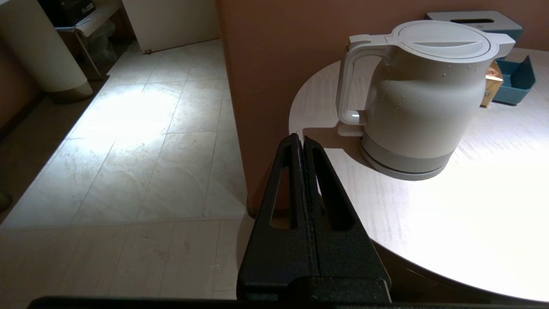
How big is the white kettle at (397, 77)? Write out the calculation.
Physical size ~ 18.0 cm
Edge pixels: (347, 49), (471, 118)
Size in the image = sqrt((471 - 347)**2 + (118 - 49)**2) = 142 px
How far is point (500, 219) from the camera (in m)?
0.375
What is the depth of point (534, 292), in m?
0.310
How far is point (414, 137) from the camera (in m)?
0.364
